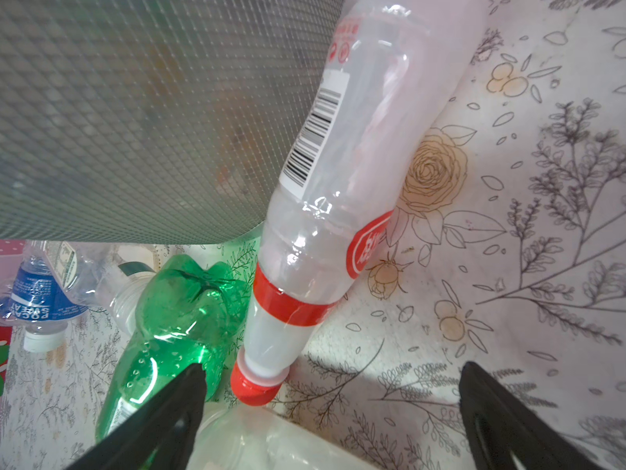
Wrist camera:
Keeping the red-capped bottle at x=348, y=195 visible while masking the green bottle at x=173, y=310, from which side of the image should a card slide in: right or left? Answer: left
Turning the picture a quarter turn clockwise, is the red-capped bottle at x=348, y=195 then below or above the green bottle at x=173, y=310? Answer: below
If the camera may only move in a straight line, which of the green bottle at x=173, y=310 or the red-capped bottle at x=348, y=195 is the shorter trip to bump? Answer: the red-capped bottle
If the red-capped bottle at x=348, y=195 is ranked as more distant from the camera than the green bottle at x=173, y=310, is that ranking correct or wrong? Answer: wrong
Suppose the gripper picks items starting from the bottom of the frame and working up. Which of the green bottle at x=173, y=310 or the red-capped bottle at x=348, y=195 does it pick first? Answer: the green bottle
